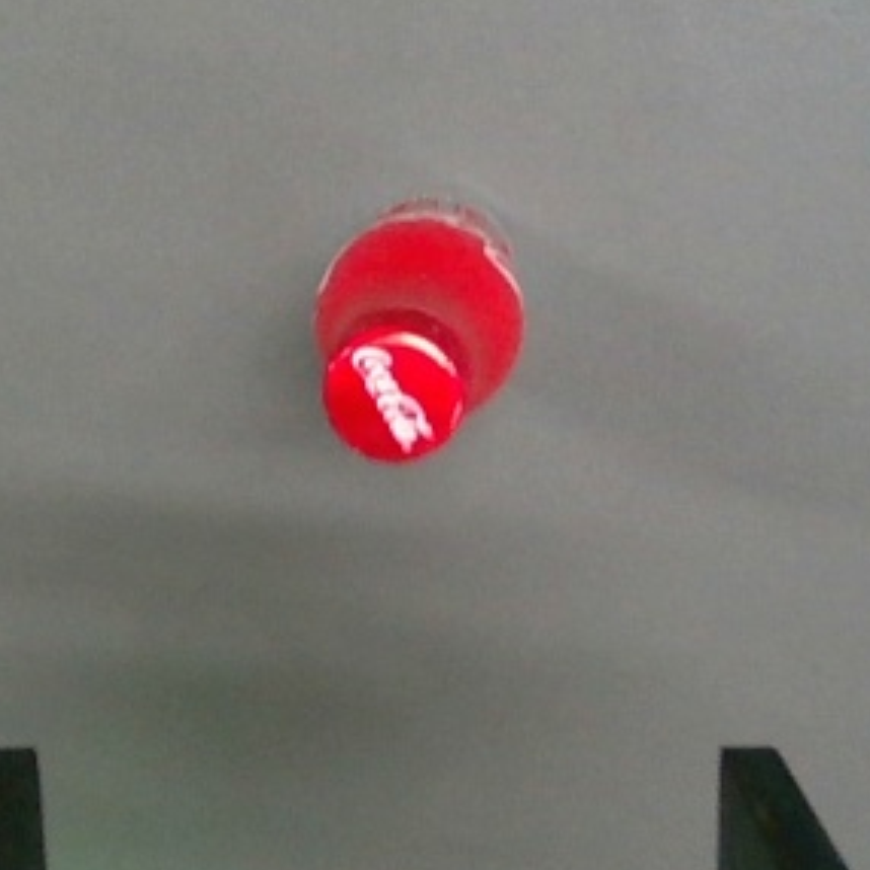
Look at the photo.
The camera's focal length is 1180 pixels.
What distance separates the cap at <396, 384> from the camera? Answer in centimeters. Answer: Approx. 20.7 centimeters
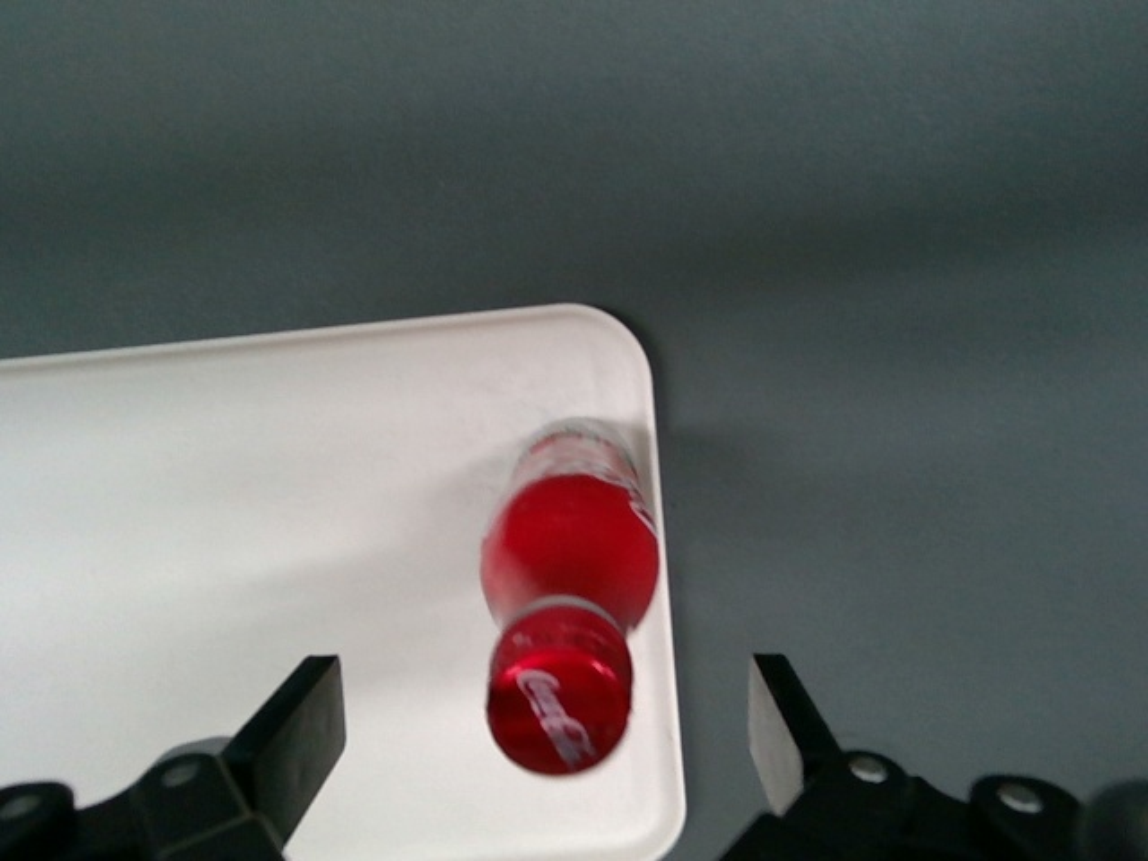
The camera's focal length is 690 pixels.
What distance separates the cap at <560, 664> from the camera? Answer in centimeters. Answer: Approx. 11.7 centimeters
